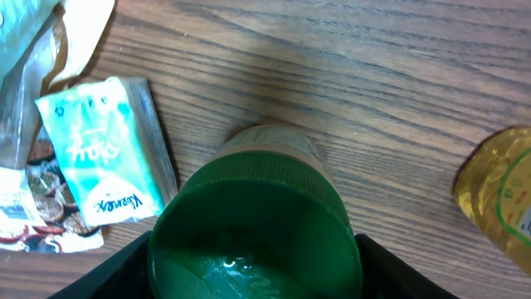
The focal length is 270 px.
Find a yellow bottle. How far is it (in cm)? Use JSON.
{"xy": [493, 183], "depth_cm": 12.7}
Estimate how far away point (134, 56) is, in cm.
15.1
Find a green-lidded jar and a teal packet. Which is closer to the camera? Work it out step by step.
Green-lidded jar: at (253, 241), depth ≈ 7.2 cm
Teal packet: at (100, 121), depth ≈ 13.4 cm
Depths: 7.2 < 13.4
Closer to the camera: green-lidded jar
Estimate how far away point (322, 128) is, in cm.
15.1
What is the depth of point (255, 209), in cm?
7.0
